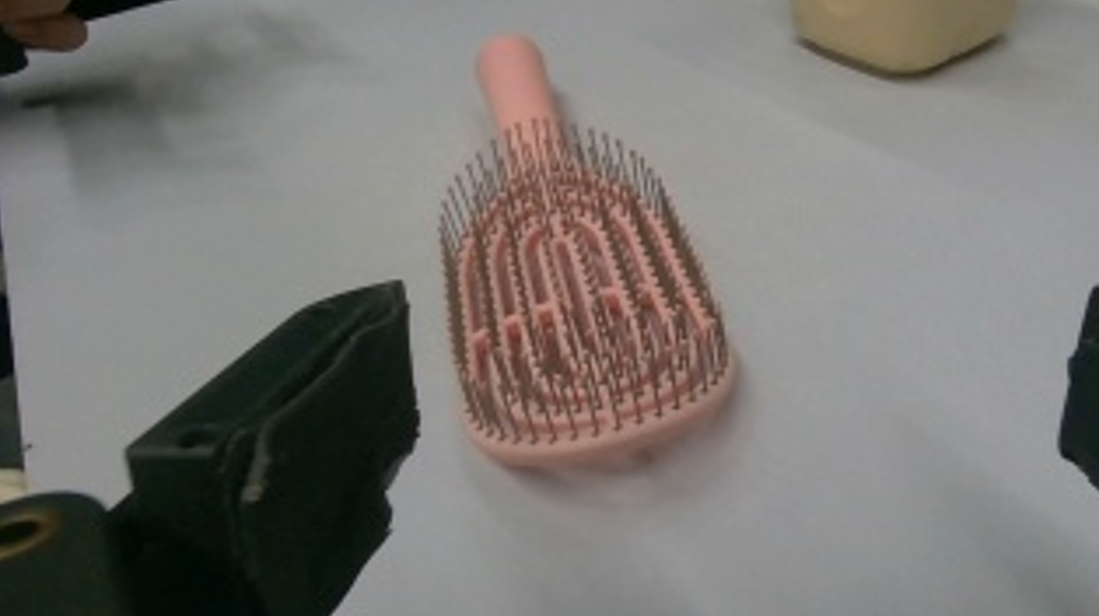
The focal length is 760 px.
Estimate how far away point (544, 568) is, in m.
0.164
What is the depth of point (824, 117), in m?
0.306
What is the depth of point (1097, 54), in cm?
32.9
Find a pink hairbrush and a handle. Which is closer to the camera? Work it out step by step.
Pink hairbrush: pixel (596, 365), depth ~ 18.2 cm
Handle: pixel (509, 61), depth ~ 30.6 cm
Comparison: 18.2 < 30.6
Closer to the camera: pink hairbrush
